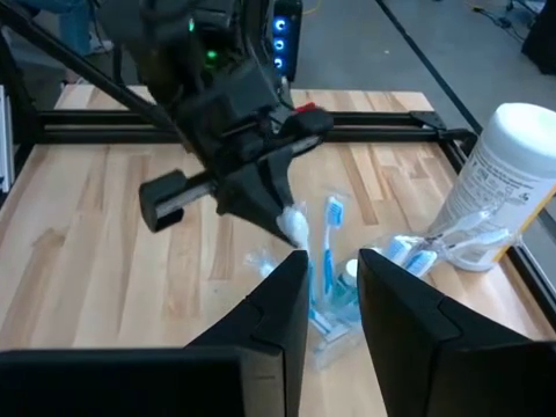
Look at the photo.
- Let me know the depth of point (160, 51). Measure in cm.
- The depth is 27.3 centimetres.
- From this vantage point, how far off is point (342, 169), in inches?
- It's roughly 25.7 inches from the lens.
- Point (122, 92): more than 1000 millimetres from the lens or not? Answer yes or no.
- no
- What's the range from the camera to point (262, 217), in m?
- It's about 0.314 metres away.
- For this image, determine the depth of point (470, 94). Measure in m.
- Its depth is about 2.598 metres.
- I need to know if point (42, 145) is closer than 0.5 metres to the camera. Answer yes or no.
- no
